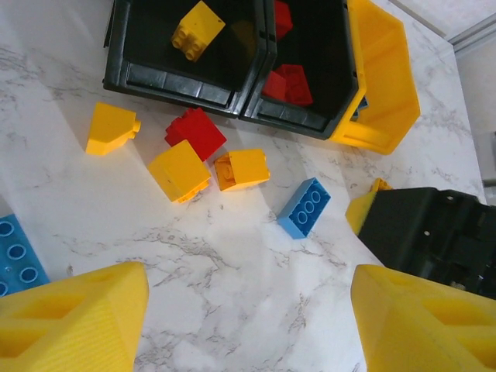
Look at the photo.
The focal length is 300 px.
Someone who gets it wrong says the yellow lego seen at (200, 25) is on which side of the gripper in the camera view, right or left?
right
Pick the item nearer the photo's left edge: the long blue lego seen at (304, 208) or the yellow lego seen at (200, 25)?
the yellow lego
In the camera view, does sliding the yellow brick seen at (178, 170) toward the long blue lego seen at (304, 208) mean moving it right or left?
right
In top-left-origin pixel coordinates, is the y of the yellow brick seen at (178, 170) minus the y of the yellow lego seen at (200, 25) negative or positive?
positive
